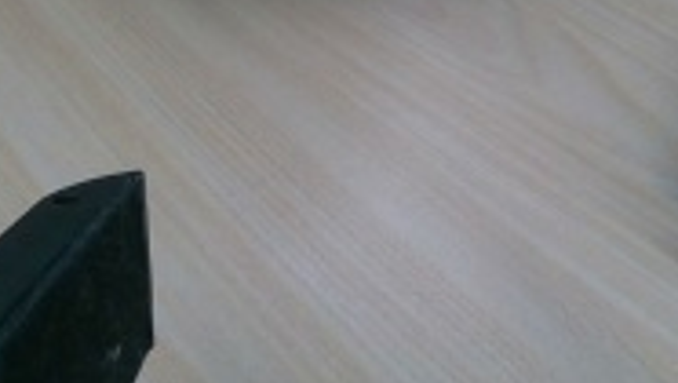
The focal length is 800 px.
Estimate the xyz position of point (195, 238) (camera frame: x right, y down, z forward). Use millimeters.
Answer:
(-34, 11, 190)

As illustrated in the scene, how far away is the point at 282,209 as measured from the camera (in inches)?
7.71

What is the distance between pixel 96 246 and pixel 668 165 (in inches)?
6.63

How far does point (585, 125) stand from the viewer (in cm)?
21.6

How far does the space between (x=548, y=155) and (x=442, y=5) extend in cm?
6.8

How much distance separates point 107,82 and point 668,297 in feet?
0.516

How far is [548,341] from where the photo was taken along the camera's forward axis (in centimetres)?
17.4

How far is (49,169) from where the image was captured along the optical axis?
0.666 feet

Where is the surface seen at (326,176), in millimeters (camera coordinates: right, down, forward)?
(-3, -4, 203)

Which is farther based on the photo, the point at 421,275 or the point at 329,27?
the point at 329,27

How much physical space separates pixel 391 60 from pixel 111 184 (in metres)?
0.150

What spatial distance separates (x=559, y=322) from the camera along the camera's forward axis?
177 millimetres

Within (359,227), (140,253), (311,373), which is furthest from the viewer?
(359,227)

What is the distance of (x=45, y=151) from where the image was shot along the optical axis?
0.206m

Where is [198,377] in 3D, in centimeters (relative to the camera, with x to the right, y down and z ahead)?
(-2.9, 3.8, 16.7)

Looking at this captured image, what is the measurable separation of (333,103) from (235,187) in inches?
1.54

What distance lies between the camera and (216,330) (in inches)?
6.87

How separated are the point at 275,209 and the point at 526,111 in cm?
7.7

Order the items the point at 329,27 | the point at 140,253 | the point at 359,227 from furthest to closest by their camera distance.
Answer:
the point at 329,27 > the point at 359,227 > the point at 140,253

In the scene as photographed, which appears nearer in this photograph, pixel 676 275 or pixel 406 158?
pixel 676 275

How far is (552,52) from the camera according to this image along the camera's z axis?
23.7 centimetres

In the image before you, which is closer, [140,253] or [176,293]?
[140,253]

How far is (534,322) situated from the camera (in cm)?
17.6
